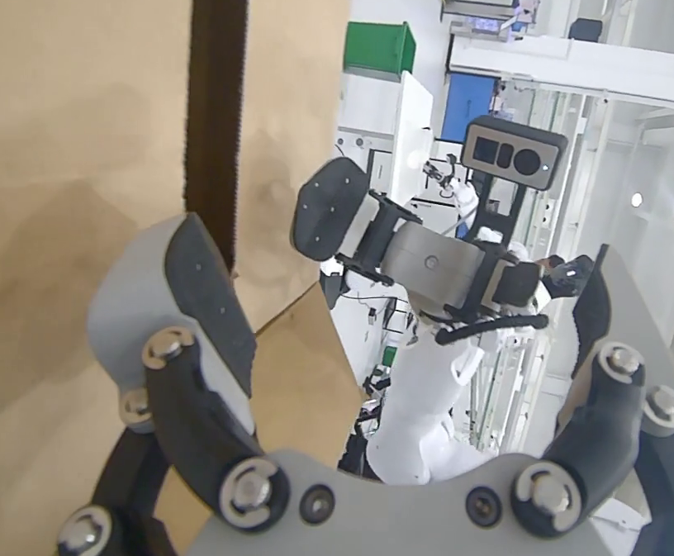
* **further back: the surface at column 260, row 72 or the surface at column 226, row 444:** the surface at column 260, row 72
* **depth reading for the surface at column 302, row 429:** 0.29 meters
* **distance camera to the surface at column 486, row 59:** 4.99 meters
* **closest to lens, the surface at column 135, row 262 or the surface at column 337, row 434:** the surface at column 135, row 262
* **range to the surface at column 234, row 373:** 0.10 meters
